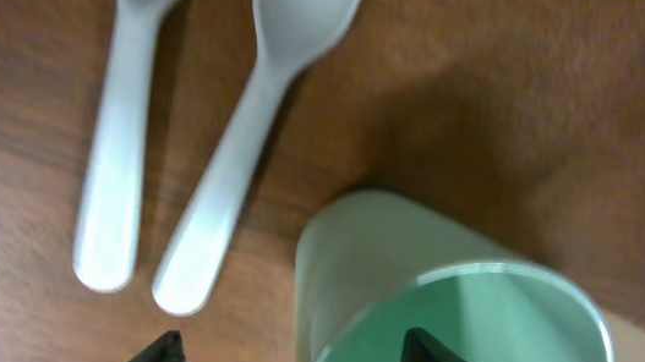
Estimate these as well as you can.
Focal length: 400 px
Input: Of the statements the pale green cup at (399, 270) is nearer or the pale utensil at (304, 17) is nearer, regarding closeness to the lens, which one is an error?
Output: the pale utensil is nearer
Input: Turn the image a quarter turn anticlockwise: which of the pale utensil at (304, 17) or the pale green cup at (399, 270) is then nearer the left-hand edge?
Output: the pale utensil
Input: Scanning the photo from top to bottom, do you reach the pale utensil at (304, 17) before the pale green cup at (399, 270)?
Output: yes
